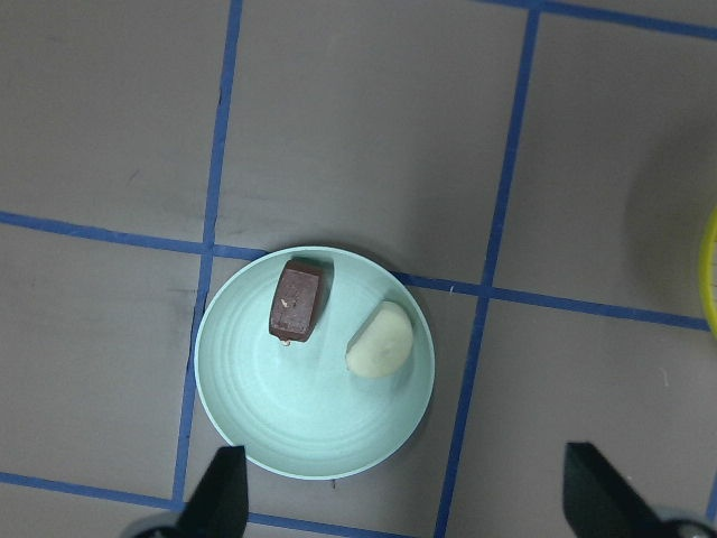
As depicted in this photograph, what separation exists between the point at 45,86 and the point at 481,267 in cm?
39.6

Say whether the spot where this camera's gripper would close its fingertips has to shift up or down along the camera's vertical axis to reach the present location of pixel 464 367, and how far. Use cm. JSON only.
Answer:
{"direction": "down", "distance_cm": 2.9}

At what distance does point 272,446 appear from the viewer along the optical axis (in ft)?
1.475

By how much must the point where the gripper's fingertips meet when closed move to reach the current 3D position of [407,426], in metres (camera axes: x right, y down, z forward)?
(0.025, 0.075, 0.277)

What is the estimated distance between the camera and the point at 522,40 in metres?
0.423

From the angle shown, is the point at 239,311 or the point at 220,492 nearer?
the point at 220,492

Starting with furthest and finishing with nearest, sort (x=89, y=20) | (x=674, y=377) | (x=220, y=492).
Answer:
(x=674, y=377), (x=89, y=20), (x=220, y=492)

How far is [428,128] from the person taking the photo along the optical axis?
43.2 centimetres

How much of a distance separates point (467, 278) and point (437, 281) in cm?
2.6

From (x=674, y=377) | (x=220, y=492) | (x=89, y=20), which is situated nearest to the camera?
(x=220, y=492)

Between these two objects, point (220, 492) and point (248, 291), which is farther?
point (248, 291)

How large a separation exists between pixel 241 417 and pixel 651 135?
42.2 cm

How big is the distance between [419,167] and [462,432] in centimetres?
23.6

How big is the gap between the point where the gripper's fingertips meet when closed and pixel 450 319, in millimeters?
298

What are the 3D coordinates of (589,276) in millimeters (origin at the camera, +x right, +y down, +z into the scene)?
(195, 7, 445)

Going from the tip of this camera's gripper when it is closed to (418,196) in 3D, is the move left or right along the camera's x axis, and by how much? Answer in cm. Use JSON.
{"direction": "right", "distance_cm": 3.5}

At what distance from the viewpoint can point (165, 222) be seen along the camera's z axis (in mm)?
442

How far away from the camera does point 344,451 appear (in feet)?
1.479

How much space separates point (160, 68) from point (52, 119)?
0.102 metres

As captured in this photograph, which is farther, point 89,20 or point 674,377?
point 674,377

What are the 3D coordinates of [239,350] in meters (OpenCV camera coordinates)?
(-0.108, 0.071, 0.450)

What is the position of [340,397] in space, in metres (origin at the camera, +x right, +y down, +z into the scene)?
(-0.020, 0.113, 0.455)

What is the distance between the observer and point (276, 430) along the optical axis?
455 millimetres

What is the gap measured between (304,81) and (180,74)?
0.335 feet

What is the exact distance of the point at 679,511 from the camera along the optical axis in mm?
469

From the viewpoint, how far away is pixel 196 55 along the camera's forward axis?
0.426 m

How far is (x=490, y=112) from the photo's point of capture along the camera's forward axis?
430mm
